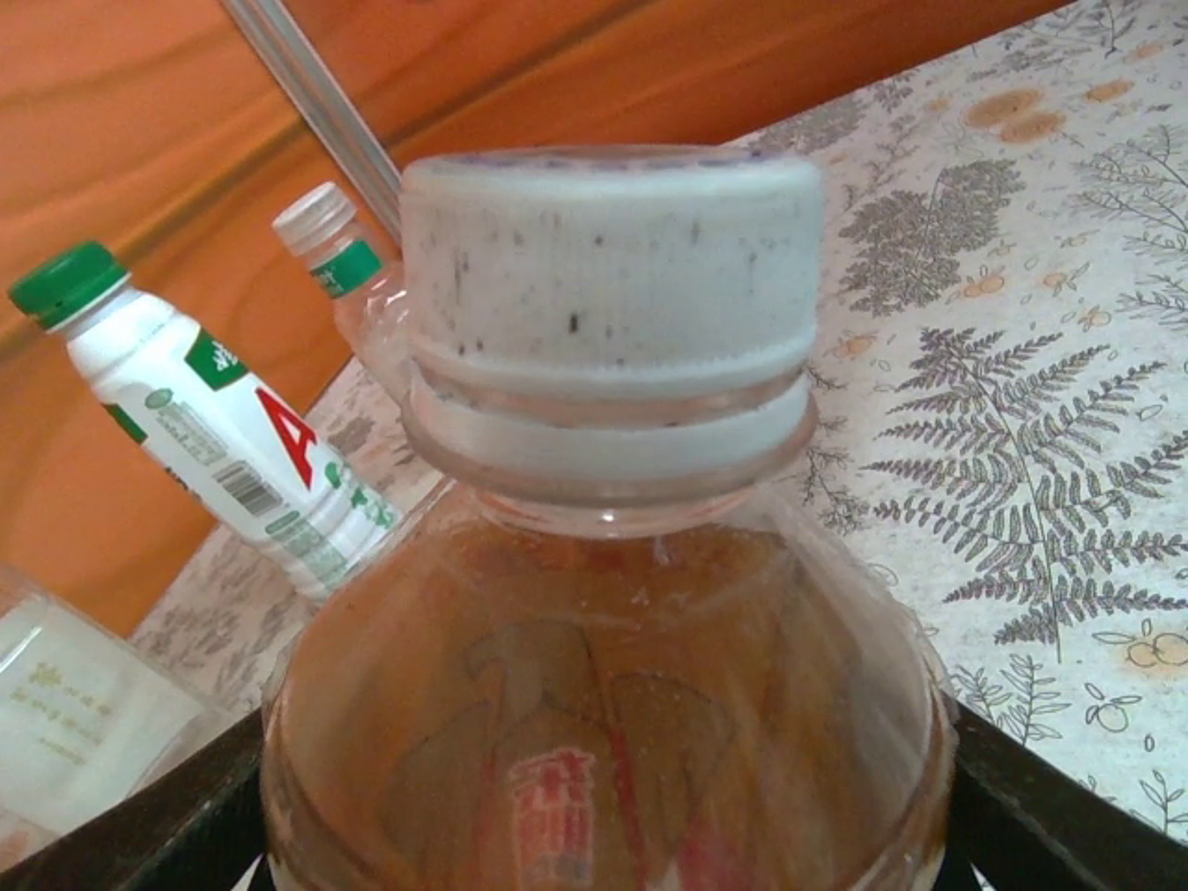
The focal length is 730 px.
- With scissors working down from the picture's top, which of the white bottle located at [171, 385] or the white cap located at [323, 208] do they reach first?
- the white cap
- Measuring distance in pixels from the image's bottom edge, which of the white bottle located at [171, 385] or the white cap located at [323, 208] is farther?
- the white cap
